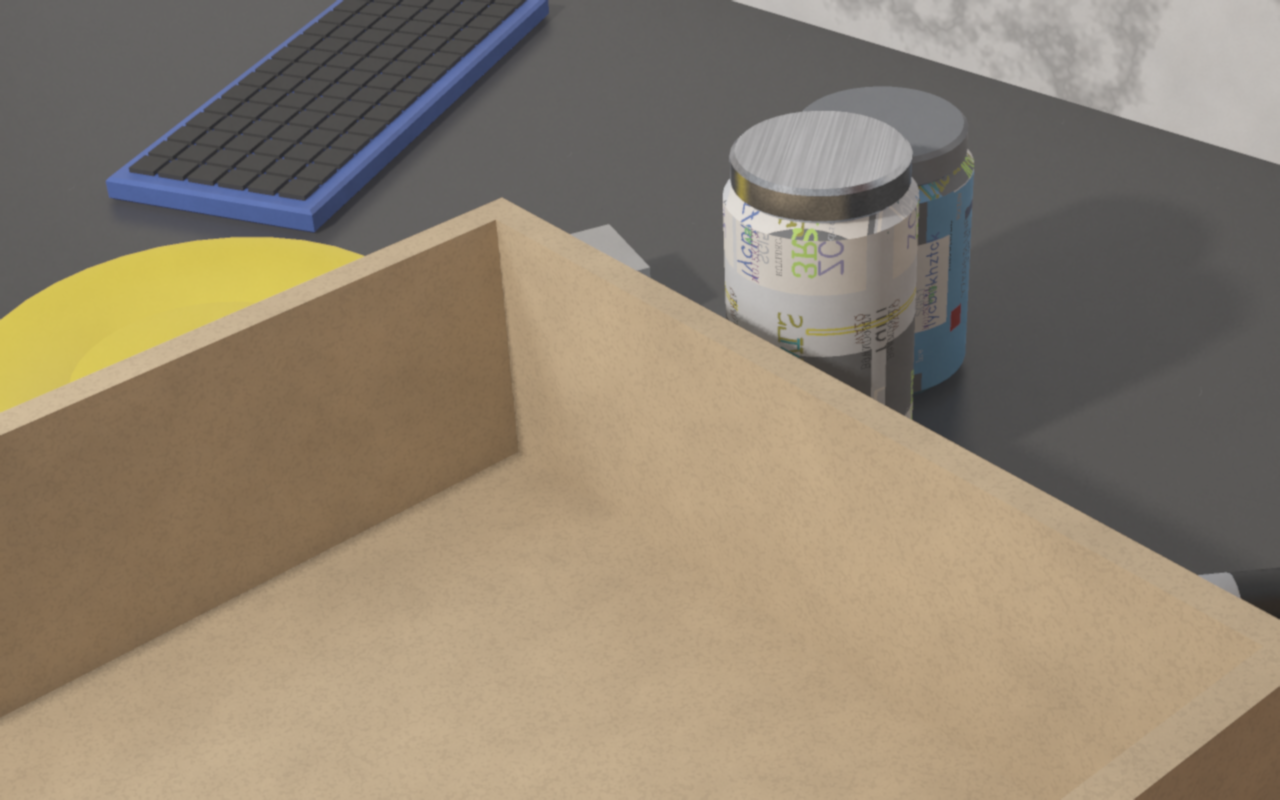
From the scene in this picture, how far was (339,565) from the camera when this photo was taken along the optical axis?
0.86 metres

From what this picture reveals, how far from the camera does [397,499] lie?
88.2 cm

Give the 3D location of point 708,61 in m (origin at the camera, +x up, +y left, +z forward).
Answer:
(0.206, -0.042, 1.261)

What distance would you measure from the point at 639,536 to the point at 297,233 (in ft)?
1.09

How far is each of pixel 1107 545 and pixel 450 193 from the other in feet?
1.84

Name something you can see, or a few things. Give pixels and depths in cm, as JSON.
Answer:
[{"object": "keyboard", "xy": [325, 110], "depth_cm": 118.9}]

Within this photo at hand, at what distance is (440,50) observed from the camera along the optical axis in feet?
4.11

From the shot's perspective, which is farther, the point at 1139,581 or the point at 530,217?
the point at 530,217

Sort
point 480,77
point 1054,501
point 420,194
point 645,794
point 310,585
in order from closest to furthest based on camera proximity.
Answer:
point 1054,501 → point 645,794 → point 310,585 → point 420,194 → point 480,77

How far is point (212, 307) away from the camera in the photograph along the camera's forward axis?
3.393 feet

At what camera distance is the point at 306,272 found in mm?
1044

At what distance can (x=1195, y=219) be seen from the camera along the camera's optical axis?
1.07 m

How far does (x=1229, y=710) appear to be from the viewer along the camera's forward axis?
59.1cm

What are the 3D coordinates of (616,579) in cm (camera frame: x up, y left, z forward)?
(-7.3, 1.0, 84.1)

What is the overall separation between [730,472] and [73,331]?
384 mm

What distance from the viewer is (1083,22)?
116.1cm

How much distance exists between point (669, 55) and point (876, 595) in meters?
0.59

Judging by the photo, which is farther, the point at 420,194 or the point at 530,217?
the point at 420,194
